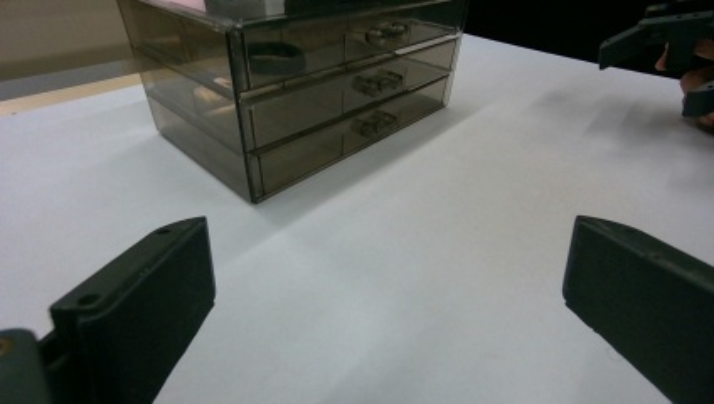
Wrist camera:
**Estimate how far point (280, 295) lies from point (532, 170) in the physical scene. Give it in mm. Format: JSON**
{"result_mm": 215}

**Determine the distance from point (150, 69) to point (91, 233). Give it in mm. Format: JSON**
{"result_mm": 118}

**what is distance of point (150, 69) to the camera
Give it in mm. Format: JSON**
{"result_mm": 250}

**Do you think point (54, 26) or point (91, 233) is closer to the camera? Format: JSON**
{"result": "point (91, 233)"}

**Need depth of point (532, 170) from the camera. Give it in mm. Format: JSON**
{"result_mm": 283}

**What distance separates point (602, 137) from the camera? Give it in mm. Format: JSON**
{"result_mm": 337}

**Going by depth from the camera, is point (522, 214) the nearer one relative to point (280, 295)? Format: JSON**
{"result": false}

